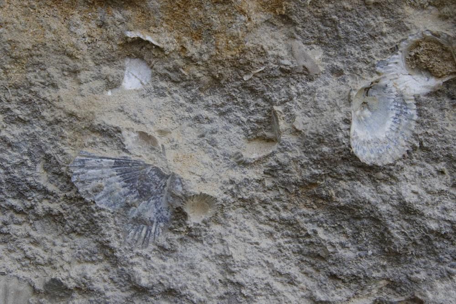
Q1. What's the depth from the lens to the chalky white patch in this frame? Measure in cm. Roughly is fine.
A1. 35 cm

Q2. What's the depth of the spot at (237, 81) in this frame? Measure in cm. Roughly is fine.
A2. 35 cm

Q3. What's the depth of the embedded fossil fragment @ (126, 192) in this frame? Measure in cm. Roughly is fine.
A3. 34 cm

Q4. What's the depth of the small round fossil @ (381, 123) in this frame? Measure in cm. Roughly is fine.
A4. 35 cm

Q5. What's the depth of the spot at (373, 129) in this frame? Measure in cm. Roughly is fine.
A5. 35 cm

